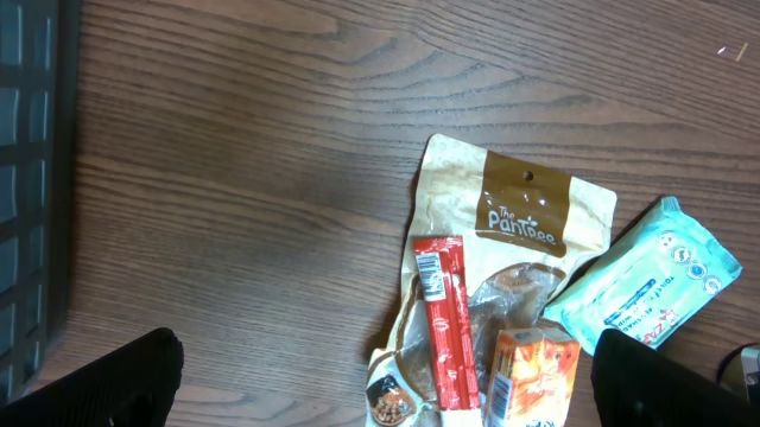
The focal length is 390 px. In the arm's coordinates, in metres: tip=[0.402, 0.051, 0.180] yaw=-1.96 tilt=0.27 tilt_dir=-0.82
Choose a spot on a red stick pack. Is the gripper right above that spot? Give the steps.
Red stick pack: pixel (439, 253)
Spot straight below the gripper: (350, 207)
Error right in the image: about 0.058 m
Error up in the image: about -0.026 m
Image right, in the arm's axes = (cos(yaw), sin(yaw)) = (cos(-1.96), sin(-1.96)) = (-0.379, -0.925)
Image up, in the arm's axes = (-sin(yaw), cos(yaw)) = (0.925, -0.379)
Move = error right * image right + error up * image up = 0.058 * (-0.379, -0.925) + (-0.026) * (0.925, -0.379) = (-0.046, -0.044) m
Target = tip + move = (0.402, 0.051) + (-0.046, -0.044) = (0.356, 0.007) m
Length of the move = sqrt((-0.046)^2 + (-0.044)^2) = 0.064 m
Lined up (within 0.02 m)? 0.064 >= 0.02, so no
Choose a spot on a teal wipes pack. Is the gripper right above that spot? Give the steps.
Teal wipes pack: pixel (653, 280)
Spot straight below the gripper: (350, 207)
Error right in the image: about 0.230 m
Error up in the image: about -0.055 m
Image right, in the arm's axes = (cos(yaw), sin(yaw)) = (cos(-1.96), sin(-1.96)) = (-0.379, -0.925)
Image up, in the arm's axes = (-sin(yaw), cos(yaw)) = (0.925, -0.379)
Move = error right * image right + error up * image up = 0.230 * (-0.379, -0.925) + (-0.055) * (0.925, -0.379) = (-0.138, -0.192) m
Target = tip + move = (0.402, 0.051) + (-0.138, -0.192) = (0.264, -0.141) m
Length of the move = sqrt((-0.138)^2 + (-0.192)^2) = 0.236 m
Lined up (within 0.02 m)? 0.236 >= 0.02, so no
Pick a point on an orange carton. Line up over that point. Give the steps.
Orange carton: pixel (537, 350)
Spot straight below the gripper: (350, 207)
Error right in the image: about 0.117 m
Error up in the image: about -0.083 m
Image right, in the arm's axes = (cos(yaw), sin(yaw)) = (cos(-1.96), sin(-1.96)) = (-0.379, -0.925)
Image up, in the arm's axes = (-sin(yaw), cos(yaw)) = (0.925, -0.379)
Move = error right * image right + error up * image up = 0.117 * (-0.379, -0.925) + (-0.083) * (0.925, -0.379) = (-0.121, -0.077) m
Target = tip + move = (0.402, 0.051) + (-0.121, -0.077) = (0.281, -0.026) m
Length of the move = sqrt((-0.121)^2 + (-0.077)^2) = 0.143 m
Lined up already (within 0.02 m)? 0.143 >= 0.02, so no
